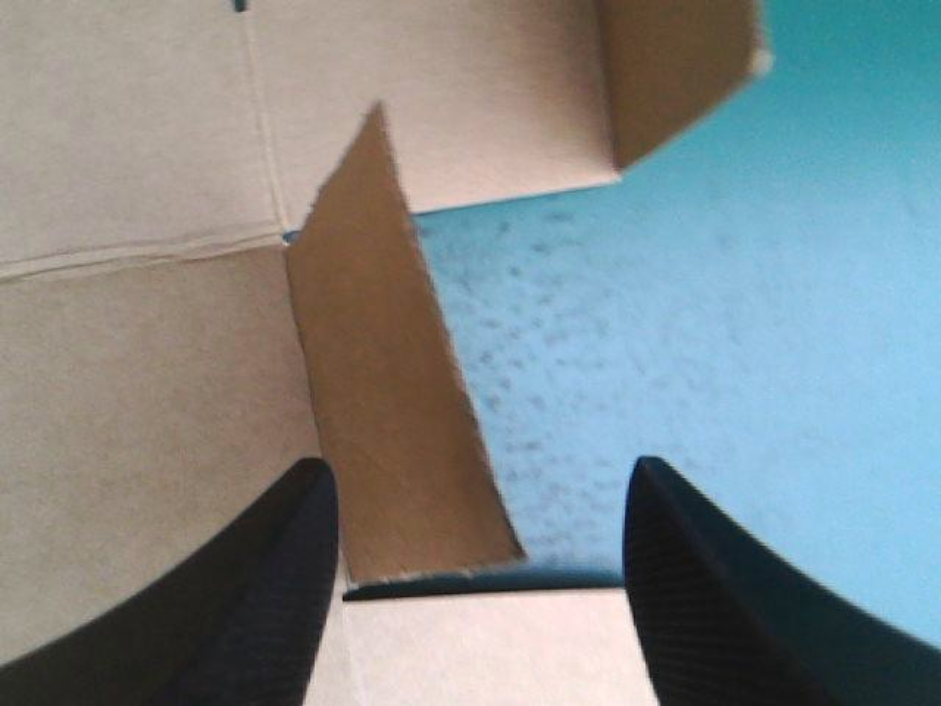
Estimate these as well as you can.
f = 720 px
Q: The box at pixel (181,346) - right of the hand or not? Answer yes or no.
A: No
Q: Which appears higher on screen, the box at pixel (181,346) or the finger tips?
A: The box at pixel (181,346)
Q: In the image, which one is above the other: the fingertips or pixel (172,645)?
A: The fingertips
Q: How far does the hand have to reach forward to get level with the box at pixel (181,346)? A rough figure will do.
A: 8 cm
